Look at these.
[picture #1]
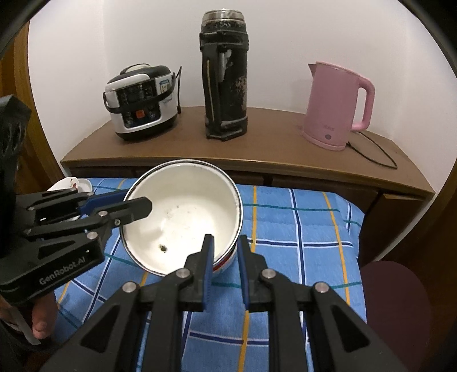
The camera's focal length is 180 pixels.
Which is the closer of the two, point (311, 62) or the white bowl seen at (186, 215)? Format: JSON {"value": "white bowl seen at (186, 215)"}
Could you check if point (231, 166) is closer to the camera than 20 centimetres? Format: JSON {"value": false}
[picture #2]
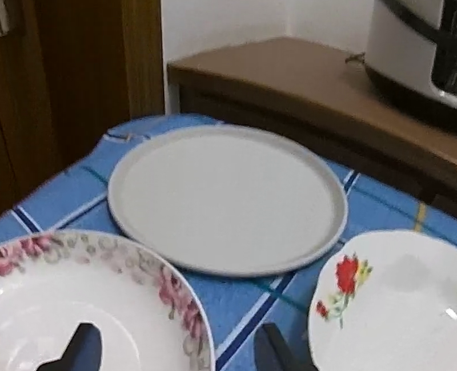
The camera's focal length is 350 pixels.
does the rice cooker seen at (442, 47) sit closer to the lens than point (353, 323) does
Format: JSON {"value": false}
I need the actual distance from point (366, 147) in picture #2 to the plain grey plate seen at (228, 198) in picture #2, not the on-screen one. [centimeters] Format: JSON {"value_cm": 18.6}
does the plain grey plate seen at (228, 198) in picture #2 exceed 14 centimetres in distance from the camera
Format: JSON {"value": true}
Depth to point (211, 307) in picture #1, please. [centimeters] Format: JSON {"value_cm": 20.2}
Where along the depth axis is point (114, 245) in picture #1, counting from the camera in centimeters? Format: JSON {"value_cm": 26.6}
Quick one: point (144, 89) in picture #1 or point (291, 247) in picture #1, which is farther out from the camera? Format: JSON {"value": "point (144, 89) in picture #1"}
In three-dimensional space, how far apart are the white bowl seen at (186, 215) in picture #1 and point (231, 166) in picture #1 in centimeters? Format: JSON {"value_cm": 21.1}
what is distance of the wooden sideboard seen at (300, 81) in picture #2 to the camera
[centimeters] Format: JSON {"value_cm": 44.6}
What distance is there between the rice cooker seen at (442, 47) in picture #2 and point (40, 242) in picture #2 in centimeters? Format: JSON {"value_cm": 43.6}
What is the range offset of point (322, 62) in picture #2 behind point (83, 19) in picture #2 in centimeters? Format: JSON {"value_cm": 16.1}
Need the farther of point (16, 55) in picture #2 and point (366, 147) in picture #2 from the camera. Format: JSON {"value": "point (16, 55) in picture #2"}
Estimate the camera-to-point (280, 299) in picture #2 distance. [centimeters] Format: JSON {"value_cm": 21.3}
